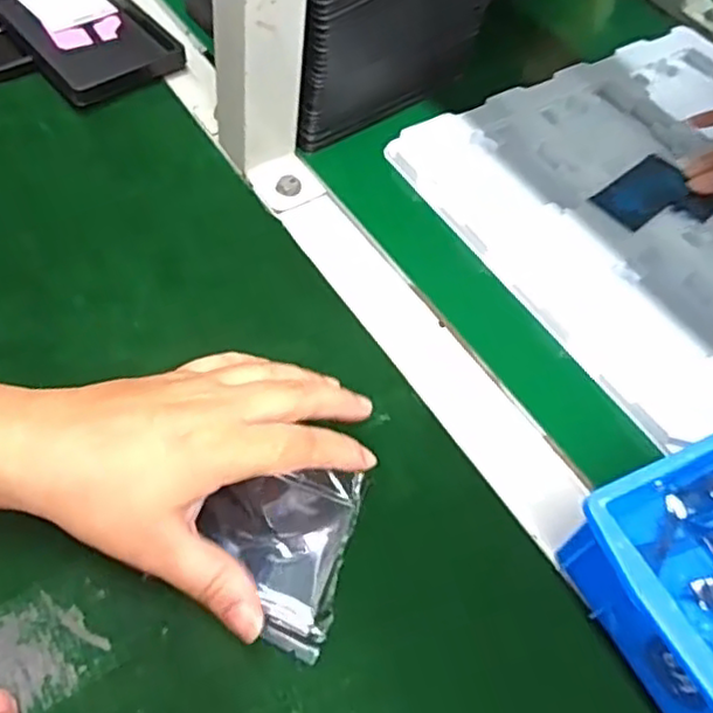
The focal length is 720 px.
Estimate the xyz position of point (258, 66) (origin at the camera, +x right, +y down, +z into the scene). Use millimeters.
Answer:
(-58, -172, 409)

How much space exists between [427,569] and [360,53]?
0.314 meters

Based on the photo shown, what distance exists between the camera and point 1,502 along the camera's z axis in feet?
0.906

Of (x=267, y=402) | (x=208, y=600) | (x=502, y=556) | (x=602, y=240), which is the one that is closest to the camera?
(x=208, y=600)

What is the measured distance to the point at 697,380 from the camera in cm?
42.7

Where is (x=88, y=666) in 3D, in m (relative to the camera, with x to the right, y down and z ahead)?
(-0.115, 0.131, 0.308)

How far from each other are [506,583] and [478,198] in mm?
252

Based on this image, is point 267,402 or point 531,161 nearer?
point 267,402

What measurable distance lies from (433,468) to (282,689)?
0.128m

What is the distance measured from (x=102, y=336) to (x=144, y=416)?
4.68 inches

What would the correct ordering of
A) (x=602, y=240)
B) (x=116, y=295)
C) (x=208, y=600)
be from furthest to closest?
(x=602, y=240), (x=116, y=295), (x=208, y=600)

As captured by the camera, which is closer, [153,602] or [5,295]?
[153,602]

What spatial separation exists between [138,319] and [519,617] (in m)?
0.252

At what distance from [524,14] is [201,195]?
351 mm

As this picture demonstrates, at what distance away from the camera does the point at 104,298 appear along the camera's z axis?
406 millimetres

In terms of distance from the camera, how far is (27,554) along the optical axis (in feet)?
1.069

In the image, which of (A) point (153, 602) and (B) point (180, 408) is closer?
(B) point (180, 408)

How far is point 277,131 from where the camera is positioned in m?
0.464

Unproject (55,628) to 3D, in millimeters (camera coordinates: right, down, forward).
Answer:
(-132, 118, 314)

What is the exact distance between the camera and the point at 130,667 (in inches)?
12.24

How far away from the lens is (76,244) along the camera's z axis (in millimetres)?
423

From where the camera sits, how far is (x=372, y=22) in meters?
0.432

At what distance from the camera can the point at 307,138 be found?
0.487 m
